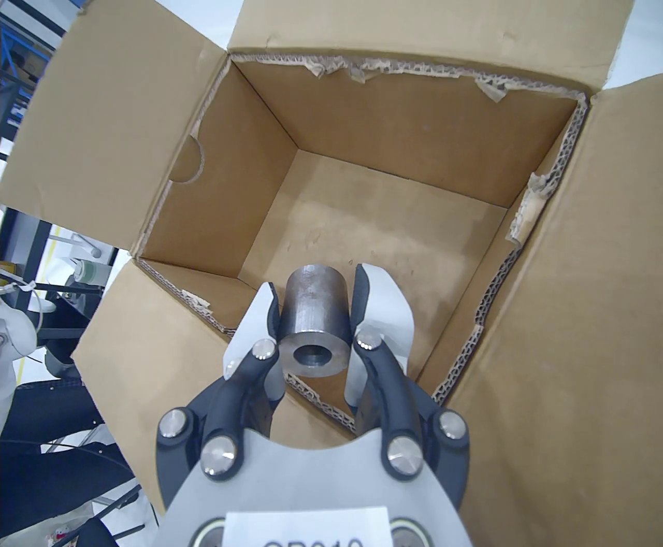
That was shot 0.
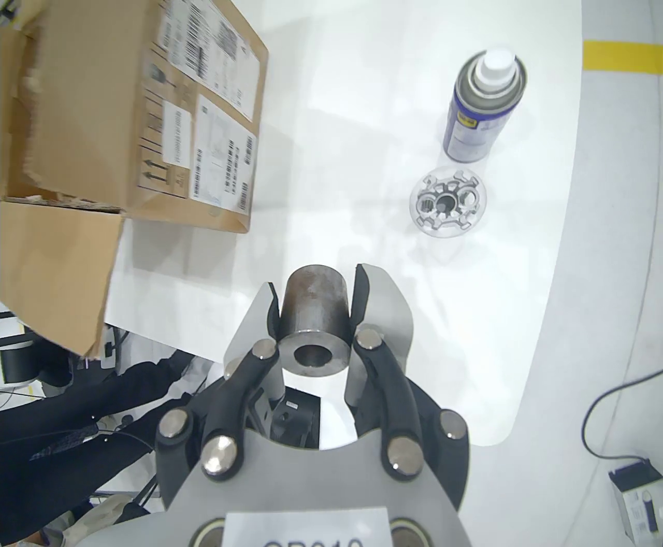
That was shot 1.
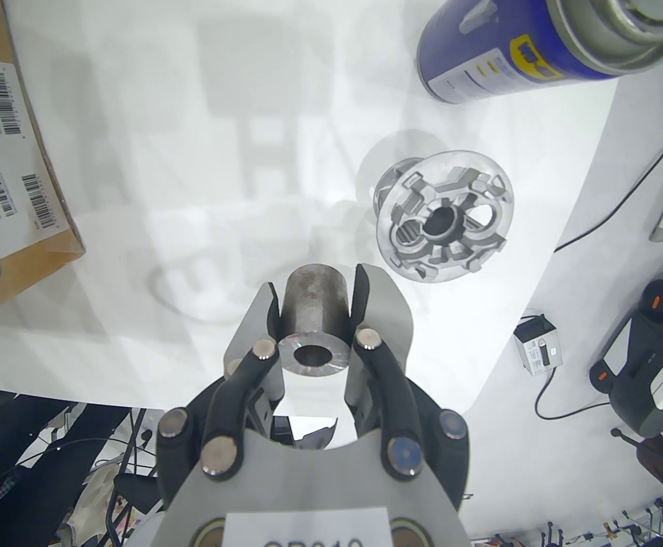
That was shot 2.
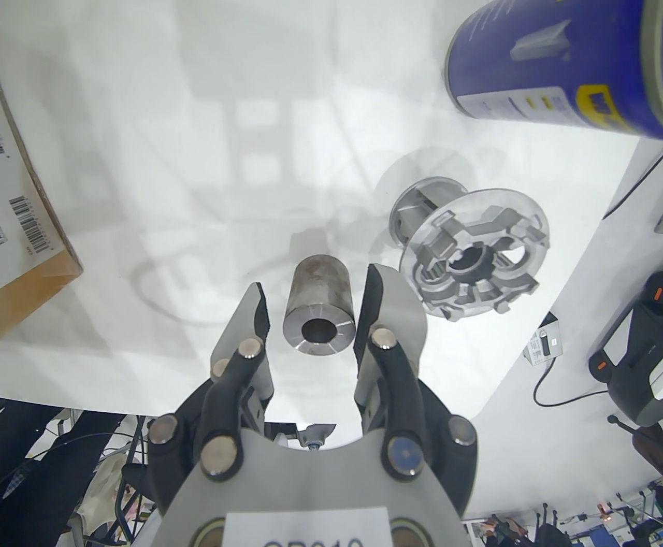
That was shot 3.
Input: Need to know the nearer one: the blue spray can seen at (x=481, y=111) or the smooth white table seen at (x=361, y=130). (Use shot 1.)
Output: the blue spray can
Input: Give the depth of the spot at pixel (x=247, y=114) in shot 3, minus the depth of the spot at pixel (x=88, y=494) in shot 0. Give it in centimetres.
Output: -50.1 cm
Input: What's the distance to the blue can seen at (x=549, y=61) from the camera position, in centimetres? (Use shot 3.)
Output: 5.2 cm
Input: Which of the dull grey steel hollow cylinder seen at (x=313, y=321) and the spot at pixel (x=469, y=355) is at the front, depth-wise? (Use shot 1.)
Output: the dull grey steel hollow cylinder seen at (x=313, y=321)
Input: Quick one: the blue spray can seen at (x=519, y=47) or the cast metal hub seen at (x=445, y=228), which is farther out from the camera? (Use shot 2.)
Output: the cast metal hub
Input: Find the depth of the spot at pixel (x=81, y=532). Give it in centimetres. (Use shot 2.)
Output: 91.5 cm
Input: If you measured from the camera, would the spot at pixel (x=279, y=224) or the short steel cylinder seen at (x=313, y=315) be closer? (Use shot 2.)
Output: the short steel cylinder seen at (x=313, y=315)
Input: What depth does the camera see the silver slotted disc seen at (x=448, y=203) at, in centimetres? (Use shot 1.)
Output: 20.9 cm
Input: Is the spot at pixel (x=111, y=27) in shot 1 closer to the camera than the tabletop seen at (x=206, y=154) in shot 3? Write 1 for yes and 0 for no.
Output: 0
